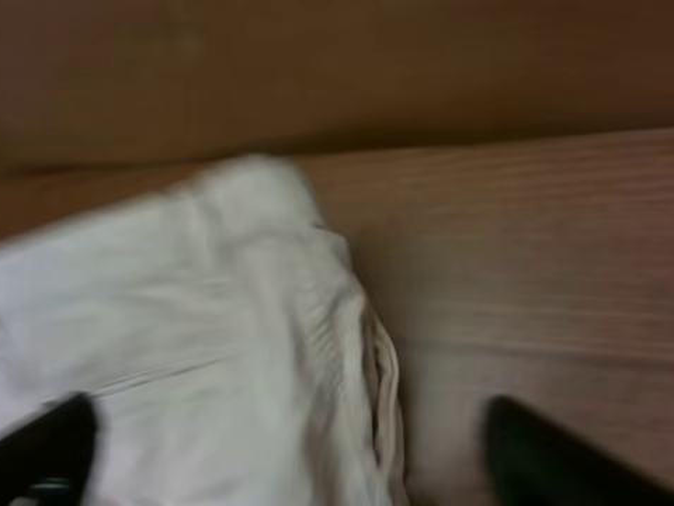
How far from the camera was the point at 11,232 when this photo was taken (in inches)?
19.53

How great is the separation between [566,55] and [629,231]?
0.13m

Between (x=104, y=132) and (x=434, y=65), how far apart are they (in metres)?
0.32

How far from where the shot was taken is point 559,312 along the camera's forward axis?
1.109ft

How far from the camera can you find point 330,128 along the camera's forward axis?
0.41m

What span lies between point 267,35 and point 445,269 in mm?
217

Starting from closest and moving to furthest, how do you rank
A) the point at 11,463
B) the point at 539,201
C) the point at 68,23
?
the point at 11,463 < the point at 68,23 < the point at 539,201

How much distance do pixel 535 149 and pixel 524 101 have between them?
0.04 metres

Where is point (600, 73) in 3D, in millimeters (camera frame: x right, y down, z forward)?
(180, -123, 331)

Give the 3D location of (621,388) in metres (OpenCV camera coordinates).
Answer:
(0.183, 0.088, 0.314)

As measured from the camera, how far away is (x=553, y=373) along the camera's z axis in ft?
1.07

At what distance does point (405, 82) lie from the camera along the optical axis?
13.72 inches

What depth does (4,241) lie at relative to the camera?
0.49 metres

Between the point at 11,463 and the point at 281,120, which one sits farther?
the point at 281,120

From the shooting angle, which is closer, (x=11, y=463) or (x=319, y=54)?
(x=11, y=463)

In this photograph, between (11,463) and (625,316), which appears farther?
(625,316)

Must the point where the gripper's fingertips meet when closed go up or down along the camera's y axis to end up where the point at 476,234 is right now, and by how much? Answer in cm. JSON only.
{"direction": "up", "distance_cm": 4.9}

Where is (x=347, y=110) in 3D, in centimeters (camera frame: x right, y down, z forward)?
(0.8, -11.9, 38.2)

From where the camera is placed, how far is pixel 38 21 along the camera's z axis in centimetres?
29.9

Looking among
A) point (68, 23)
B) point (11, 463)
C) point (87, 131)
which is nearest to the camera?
point (11, 463)

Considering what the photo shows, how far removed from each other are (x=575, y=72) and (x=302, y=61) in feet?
0.62

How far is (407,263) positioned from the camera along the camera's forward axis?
0.38 m

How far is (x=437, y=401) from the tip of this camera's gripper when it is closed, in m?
0.26

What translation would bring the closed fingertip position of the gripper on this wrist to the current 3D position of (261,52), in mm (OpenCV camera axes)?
(-44, -179, 230)

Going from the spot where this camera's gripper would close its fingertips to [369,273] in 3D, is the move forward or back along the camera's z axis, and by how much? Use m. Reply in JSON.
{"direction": "forward", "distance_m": 0.286}

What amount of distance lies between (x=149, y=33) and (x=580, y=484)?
0.35m

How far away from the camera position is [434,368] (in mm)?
343
